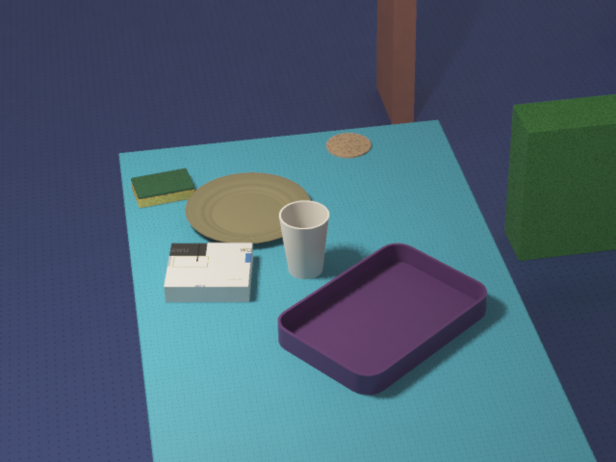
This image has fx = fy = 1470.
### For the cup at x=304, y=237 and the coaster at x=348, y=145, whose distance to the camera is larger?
The coaster

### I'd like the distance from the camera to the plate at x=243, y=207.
2.67 metres

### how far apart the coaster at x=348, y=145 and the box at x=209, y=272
0.50 metres

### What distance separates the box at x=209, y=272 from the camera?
2.46 metres

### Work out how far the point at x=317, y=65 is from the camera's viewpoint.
4.75 metres

